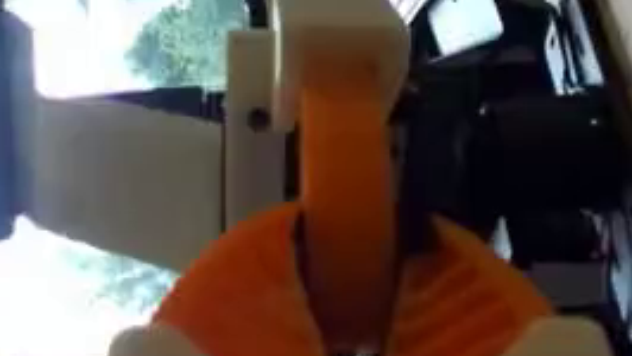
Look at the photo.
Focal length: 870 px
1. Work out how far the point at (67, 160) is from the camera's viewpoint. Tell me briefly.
The camera is 34.0 centimetres from the point at (67, 160).
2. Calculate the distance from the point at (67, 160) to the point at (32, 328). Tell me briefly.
They're about 328.5 centimetres apart.
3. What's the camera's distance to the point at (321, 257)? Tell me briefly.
Roughly 18.0 centimetres from the viewpoint.
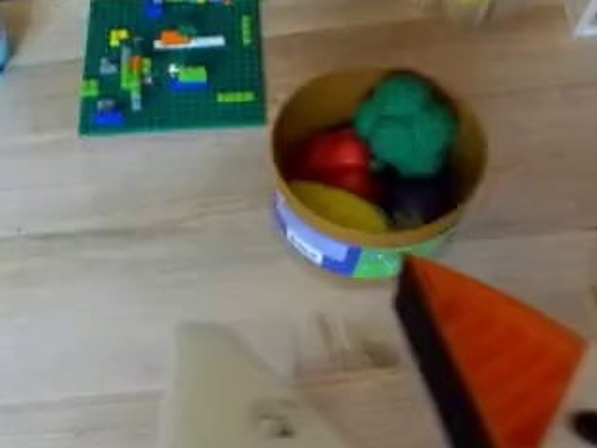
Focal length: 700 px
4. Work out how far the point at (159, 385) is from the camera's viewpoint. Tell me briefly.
The camera is 48.5 centimetres from the point at (159, 385).
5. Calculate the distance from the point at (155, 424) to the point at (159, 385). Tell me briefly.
They're about 2.8 centimetres apart.
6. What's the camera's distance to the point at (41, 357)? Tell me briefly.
Roughly 49.1 centimetres from the viewpoint.
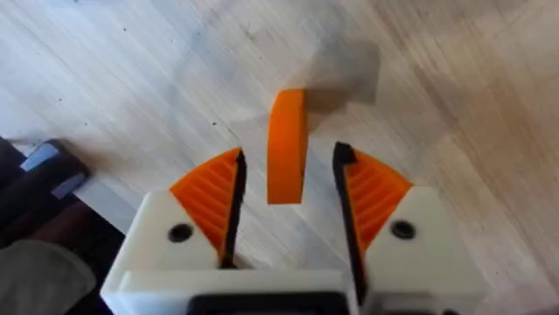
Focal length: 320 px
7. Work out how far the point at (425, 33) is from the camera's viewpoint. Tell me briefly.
The camera is 21.9 centimetres from the point at (425, 33).
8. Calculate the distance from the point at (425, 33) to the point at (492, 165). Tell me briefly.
They're about 12.1 centimetres apart.
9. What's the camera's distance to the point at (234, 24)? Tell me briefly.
Roughly 22.9 centimetres from the viewpoint.
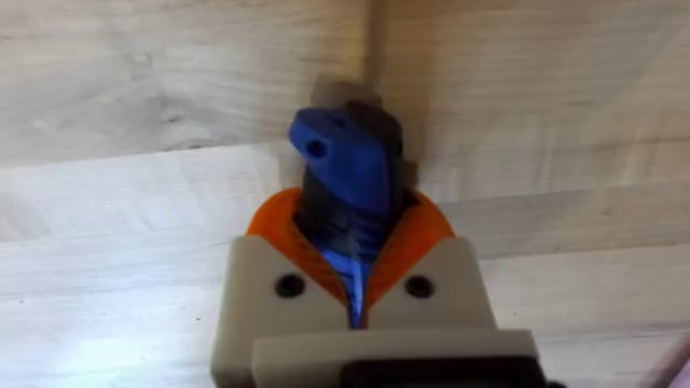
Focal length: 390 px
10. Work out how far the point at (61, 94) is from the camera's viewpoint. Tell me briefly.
The camera is 17.8 centimetres from the point at (61, 94).
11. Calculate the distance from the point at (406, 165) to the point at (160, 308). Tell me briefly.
They're about 18.4 centimetres apart.
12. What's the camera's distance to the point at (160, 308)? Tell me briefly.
Roughly 25.4 centimetres from the viewpoint.
